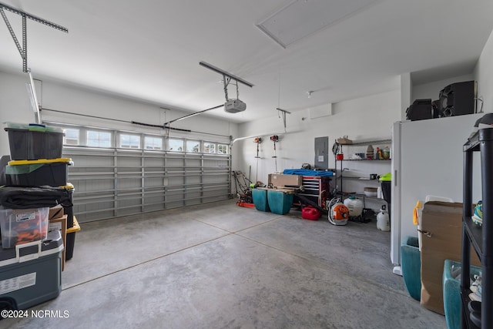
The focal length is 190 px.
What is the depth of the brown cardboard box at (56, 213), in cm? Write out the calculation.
Edges: (56, 205), (56, 219)
Physical size ≈ 16.9 cm
Size in pixels = 219 - 205 = 14 px
Depth = focal length · physical size / size in pixels = 190 · 16.9 / 14 = 229.4 cm
